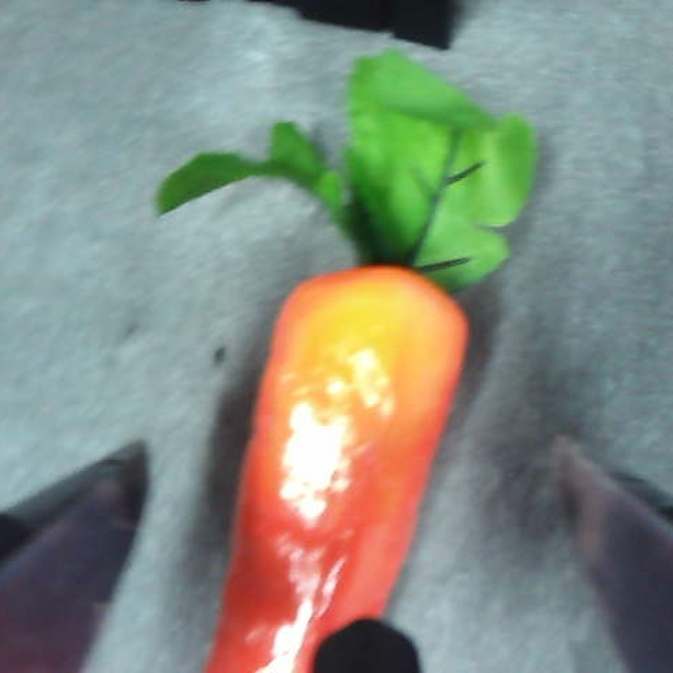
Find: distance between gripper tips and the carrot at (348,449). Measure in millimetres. The fingertips are 15 millimetres from the carrot at (348,449).
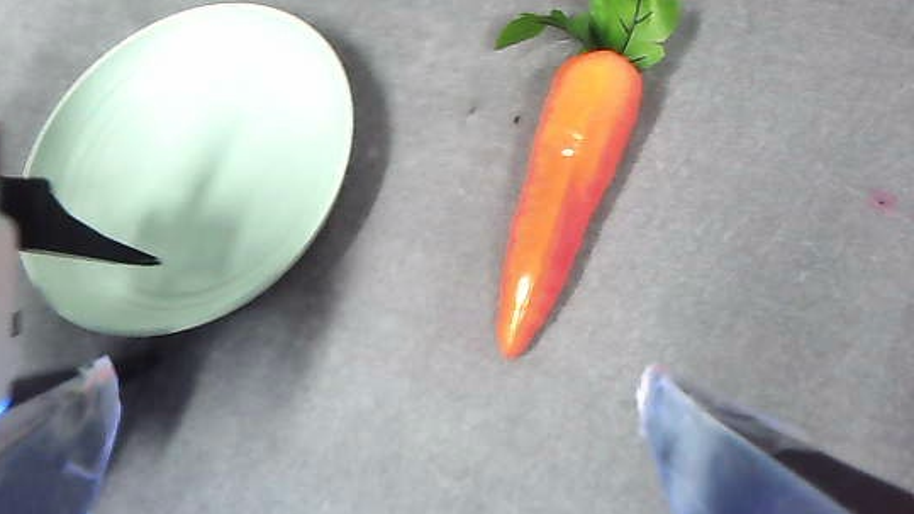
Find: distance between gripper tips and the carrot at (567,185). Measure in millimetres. The fingertips are 217 millimetres from the carrot at (567,185).
